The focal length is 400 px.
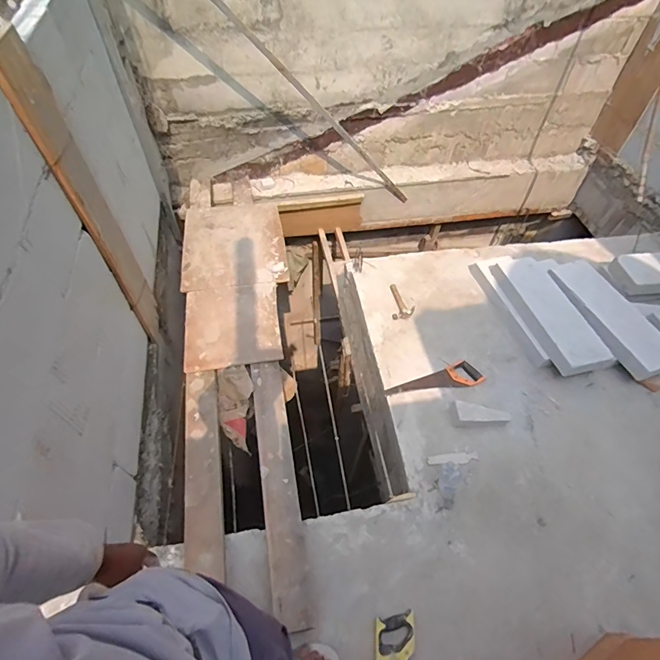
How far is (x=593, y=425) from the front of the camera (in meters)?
1.58

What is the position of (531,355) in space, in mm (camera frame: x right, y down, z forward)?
(864, 111, 1725)

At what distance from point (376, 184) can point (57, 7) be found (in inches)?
70.00

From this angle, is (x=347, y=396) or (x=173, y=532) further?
(x=347, y=396)

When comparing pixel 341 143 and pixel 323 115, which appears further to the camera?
pixel 341 143

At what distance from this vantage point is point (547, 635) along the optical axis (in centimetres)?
118.8

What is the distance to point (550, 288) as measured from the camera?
1.83 m

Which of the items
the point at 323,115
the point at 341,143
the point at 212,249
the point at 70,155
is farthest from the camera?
the point at 341,143

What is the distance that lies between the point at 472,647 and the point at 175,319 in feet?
6.01

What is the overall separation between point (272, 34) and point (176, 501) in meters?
2.26

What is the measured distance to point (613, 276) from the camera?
76.76 inches

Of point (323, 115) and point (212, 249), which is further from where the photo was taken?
point (323, 115)

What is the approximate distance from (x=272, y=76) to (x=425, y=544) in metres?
2.35

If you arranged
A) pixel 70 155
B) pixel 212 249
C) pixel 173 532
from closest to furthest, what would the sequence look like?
pixel 70 155
pixel 173 532
pixel 212 249

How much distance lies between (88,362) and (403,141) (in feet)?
7.65

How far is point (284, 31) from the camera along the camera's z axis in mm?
2064

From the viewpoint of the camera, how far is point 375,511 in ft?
4.53

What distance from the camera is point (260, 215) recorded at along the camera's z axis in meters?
2.26

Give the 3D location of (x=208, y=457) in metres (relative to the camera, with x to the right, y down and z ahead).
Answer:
(-0.424, 0.443, 1.404)

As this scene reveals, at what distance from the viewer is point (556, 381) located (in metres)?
1.69

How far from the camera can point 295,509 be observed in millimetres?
1291

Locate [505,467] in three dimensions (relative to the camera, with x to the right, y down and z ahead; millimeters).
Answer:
(631, 495, 1449)

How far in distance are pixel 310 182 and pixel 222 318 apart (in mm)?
1345
